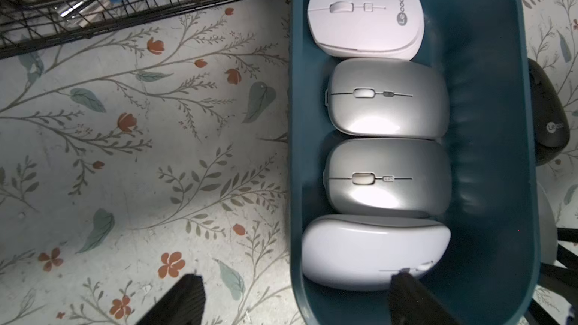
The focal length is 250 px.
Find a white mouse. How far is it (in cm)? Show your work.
Position in the image: (357, 250)
Opposite edges: (373, 290), (377, 216)
Apparent size = sqrt((377 - 373)^2 + (290 - 216)^2) = 74 px
Actual size: about 4.7 cm
Distance = focal length * actual size / apparent size = 250 * 4.7 / 74 = 15.9 cm
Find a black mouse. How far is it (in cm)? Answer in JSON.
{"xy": [551, 131], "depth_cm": 22.1}
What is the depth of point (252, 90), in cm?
19.1
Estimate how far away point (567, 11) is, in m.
0.281
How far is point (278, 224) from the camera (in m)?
0.186
